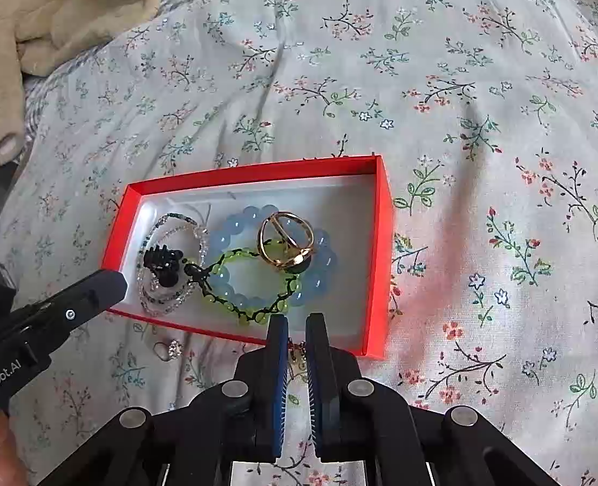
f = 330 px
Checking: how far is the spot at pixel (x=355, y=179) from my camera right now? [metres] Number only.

0.165

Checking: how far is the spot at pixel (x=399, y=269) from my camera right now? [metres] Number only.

0.189

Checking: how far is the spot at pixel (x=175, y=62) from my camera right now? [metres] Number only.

0.369

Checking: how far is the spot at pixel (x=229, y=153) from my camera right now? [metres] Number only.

0.261

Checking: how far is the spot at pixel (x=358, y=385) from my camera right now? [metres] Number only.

0.078

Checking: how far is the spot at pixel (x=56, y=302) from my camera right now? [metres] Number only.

0.130

